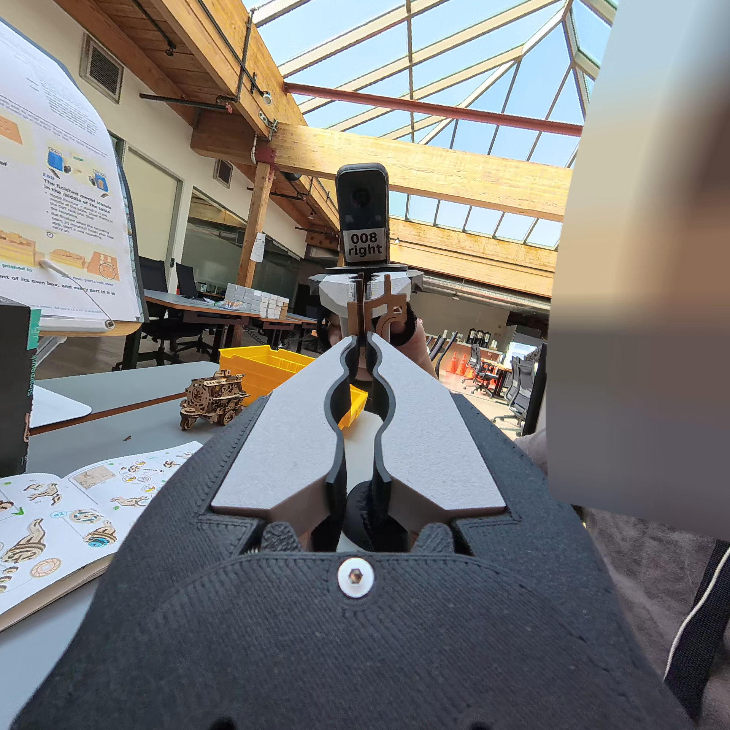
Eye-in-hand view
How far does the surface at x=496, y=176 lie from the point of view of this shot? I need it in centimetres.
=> ~404.1 centimetres
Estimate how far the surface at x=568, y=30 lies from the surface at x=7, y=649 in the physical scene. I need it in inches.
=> ~275.7 inches
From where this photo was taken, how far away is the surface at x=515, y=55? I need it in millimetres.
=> ~4613 millimetres
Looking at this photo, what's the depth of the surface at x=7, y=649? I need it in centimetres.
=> ~17.7 centimetres
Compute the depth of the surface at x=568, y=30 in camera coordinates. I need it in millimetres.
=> ~4258 millimetres
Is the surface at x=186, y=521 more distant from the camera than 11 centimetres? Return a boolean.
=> false
